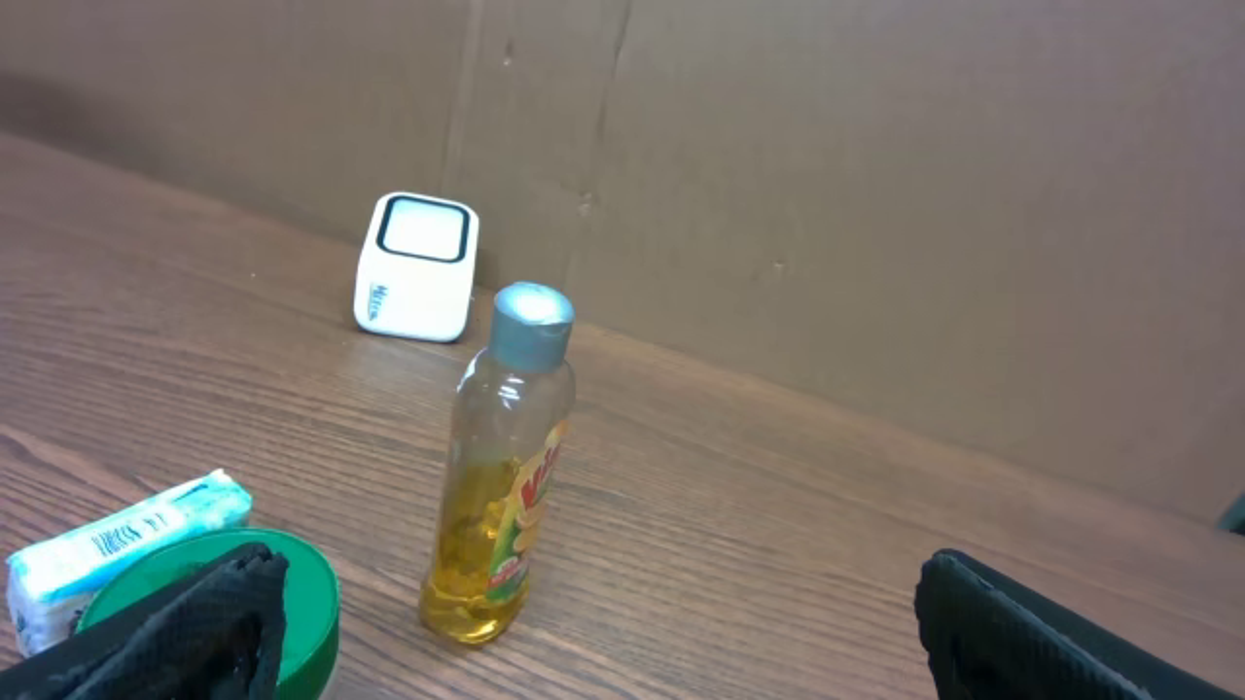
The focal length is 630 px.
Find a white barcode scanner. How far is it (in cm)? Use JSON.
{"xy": [417, 261], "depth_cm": 51.0}
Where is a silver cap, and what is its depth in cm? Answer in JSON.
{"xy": [533, 312], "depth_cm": 23.4}
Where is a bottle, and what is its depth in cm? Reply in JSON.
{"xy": [516, 387], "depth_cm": 23.9}
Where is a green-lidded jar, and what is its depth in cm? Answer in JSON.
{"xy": [314, 594], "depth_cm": 19.4}
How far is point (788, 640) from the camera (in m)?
0.34
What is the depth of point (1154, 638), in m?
0.42
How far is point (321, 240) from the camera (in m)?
0.67
